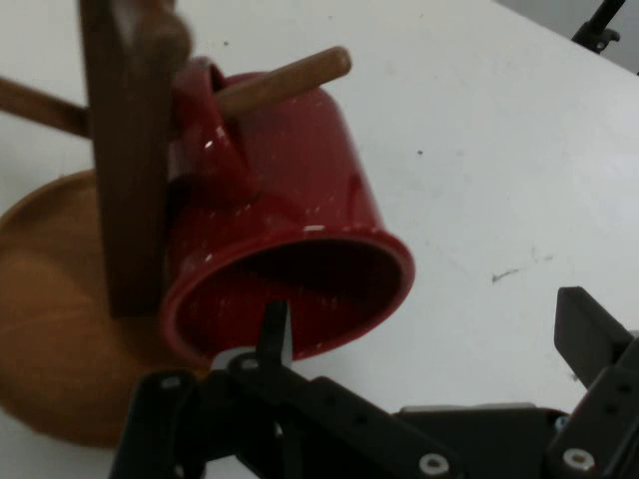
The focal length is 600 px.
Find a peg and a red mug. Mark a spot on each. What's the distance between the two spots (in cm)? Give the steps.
Peg: pixel (285, 81), depth ≈ 18.3 cm
Red mug: pixel (301, 200), depth ≈ 20.2 cm
Offset in the image plane ≈ 3.5 cm
Depth offset = 20.2 - 18.3 = 1.9 cm
Distance = sqrt(offset in the image plane^2 + depth offset^2) = sqrt(3.5^2 + 1.9^2) = 4.0 cm
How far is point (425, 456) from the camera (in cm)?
9.5
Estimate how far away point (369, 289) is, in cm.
25.8
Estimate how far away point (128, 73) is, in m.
0.16
